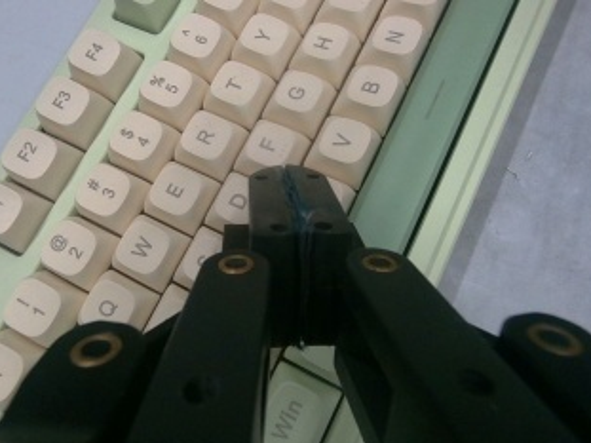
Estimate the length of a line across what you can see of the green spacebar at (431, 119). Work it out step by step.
Real span ~ 1.7 cm
Endpoints: (401, 106), (457, 131)
Span in pixels = sqrt((457 - 401)**2 + (131 - 106)**2) = 61 px
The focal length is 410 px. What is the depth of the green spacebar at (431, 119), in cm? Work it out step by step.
Depth = focal length * real span / span in pixels = 410 * 1.7 / 61 = 11.4 cm
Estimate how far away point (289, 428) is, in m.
0.099
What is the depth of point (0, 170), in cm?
13.1
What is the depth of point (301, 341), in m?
0.088
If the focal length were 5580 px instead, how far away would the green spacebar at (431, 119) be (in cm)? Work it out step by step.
Depth = focal length * real span / span in pixels = 5580 * 1.7 / 61 = 155.5 cm
